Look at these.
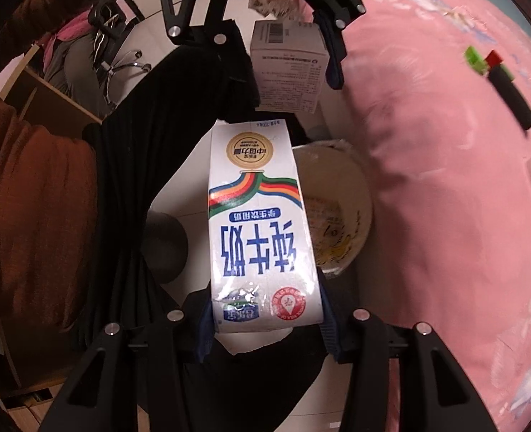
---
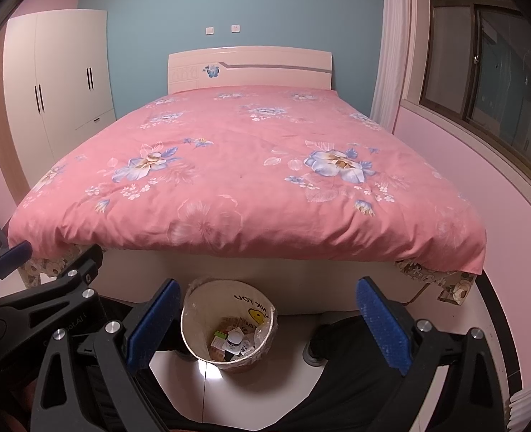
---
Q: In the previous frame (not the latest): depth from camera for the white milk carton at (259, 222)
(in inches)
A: Somewhere near 4.0 inches.
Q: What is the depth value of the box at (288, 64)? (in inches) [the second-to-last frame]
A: Maybe 4.0 inches.
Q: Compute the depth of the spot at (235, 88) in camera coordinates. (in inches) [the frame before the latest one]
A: 13.8 inches or so.
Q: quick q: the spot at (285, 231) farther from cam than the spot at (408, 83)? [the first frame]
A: No.
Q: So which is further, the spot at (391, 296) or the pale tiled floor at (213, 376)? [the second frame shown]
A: The spot at (391, 296) lies farther out.
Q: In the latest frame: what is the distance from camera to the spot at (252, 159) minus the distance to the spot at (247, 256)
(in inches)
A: The spot at (252, 159) sits 7.4 inches further back.
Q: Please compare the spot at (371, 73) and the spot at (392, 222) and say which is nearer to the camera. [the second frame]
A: The spot at (392, 222) is the nearer one.
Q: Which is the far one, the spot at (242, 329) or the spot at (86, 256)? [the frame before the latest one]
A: It would be the spot at (86, 256).
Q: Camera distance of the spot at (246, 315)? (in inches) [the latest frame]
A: Maybe 27.3 inches.
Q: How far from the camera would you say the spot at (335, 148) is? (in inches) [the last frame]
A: The camera is 27.4 inches from the spot at (335, 148).
